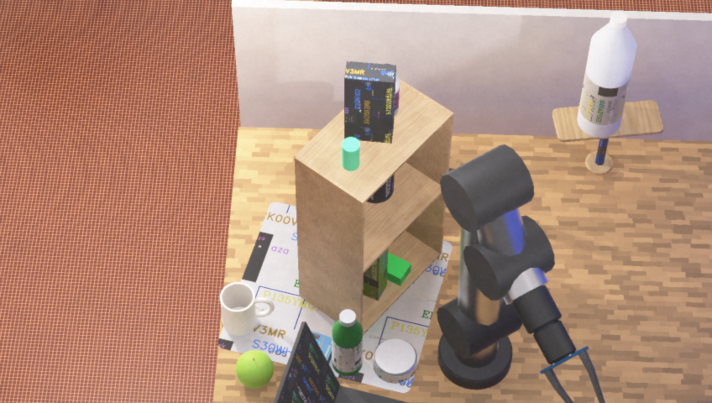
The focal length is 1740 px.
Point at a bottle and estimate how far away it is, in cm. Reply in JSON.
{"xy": [607, 78], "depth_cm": 334.9}
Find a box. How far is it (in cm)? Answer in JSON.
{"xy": [369, 102], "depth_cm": 301.3}
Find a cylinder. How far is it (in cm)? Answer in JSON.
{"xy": [350, 154], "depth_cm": 302.5}
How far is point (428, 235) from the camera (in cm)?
348.4
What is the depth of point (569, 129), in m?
3.508
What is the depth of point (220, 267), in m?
4.427
